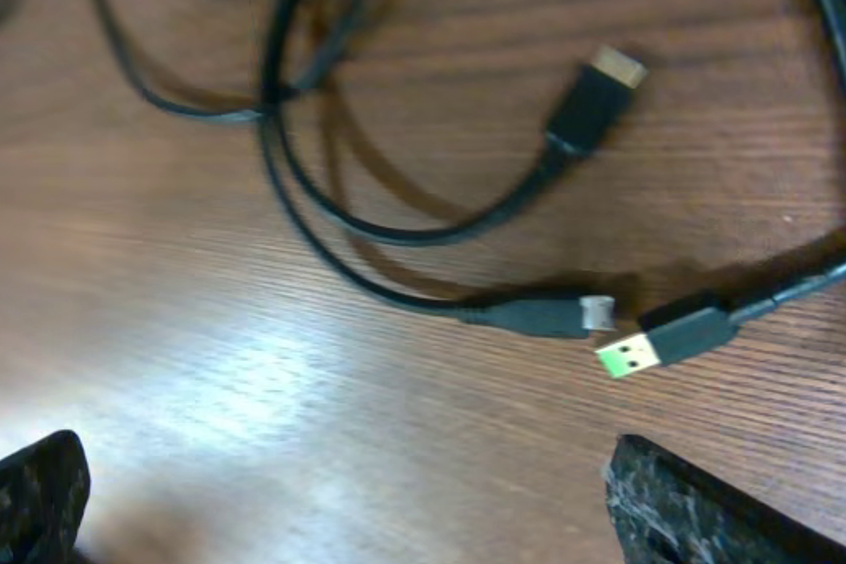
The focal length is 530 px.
For the jaws to point directly at the small plug connector located at (x=599, y=99), the camera frame direction is up.
The arm's lateral step to align the jaws with the small plug connector located at (x=599, y=99) is 7 cm right.
Ignoring sideways offset, the small plug connector located at (x=599, y=99) is ahead of the fingertips along the gripper's axis by 8 cm.
